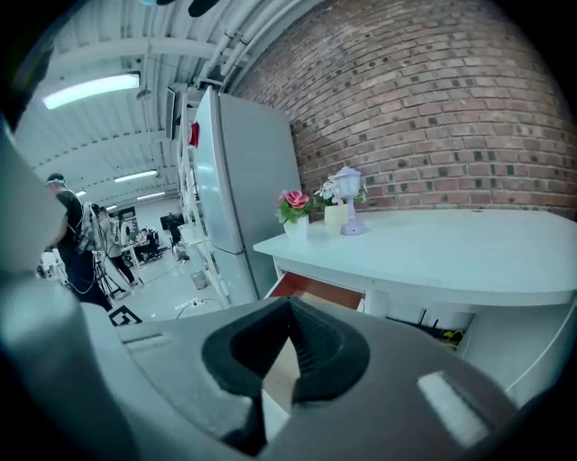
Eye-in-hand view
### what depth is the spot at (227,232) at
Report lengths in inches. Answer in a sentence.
Its depth is about 23in.

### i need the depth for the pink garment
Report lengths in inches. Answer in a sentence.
This photo doesn't show any pink garment.

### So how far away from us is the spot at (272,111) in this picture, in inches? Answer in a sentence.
That's 28in.

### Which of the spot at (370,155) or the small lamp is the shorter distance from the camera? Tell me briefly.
Closer: the small lamp

